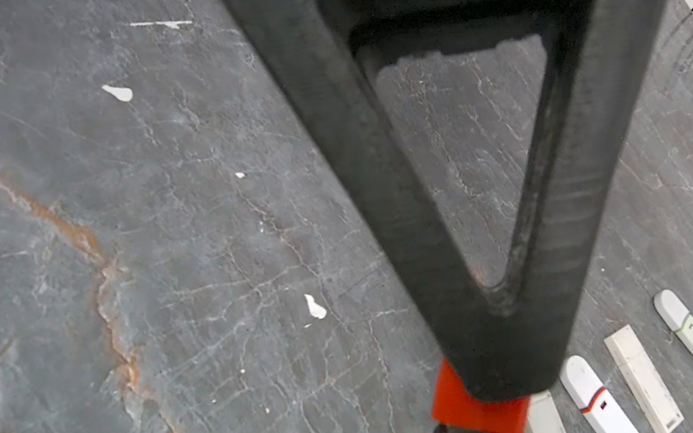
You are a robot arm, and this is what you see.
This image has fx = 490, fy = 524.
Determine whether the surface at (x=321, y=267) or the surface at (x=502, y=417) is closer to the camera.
the surface at (x=502, y=417)
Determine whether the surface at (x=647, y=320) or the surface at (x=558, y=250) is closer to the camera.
the surface at (x=558, y=250)
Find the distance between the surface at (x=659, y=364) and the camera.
24.8 cm
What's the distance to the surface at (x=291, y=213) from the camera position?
23.4 cm
